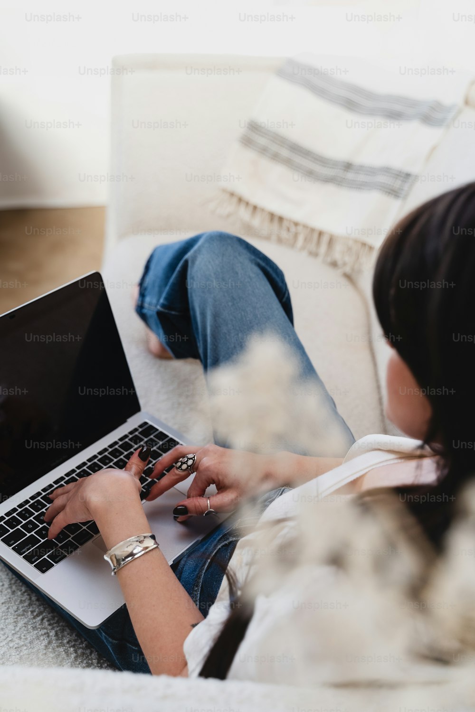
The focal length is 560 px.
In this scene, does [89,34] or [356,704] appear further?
[89,34]

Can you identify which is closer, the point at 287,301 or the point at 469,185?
the point at 469,185

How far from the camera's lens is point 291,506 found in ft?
2.03

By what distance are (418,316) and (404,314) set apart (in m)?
0.02

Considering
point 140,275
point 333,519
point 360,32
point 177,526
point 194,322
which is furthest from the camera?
point 360,32

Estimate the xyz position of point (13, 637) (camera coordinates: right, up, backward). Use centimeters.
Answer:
(-28, -35, -69)

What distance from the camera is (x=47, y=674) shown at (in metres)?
0.47

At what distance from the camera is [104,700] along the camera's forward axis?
17.5 inches

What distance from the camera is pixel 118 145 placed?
132cm

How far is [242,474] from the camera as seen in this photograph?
0.75 m

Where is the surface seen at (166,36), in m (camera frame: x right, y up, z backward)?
(-0.22, 0.98, -1.71)

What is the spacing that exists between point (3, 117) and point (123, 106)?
2.39 feet

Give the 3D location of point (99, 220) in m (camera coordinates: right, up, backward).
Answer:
(-0.49, 0.49, -2.00)

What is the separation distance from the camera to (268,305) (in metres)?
0.90

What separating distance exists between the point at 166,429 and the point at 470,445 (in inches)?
20.5

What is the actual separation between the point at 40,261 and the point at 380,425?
4.29 feet

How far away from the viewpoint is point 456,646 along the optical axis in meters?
0.46

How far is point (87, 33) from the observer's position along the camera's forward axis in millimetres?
1700

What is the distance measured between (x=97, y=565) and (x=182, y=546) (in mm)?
107

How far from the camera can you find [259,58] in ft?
4.42

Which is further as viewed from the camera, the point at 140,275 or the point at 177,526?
the point at 140,275

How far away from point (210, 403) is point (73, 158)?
1358mm

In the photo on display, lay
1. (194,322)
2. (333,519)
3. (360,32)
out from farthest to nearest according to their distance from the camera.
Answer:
(360,32) → (194,322) → (333,519)
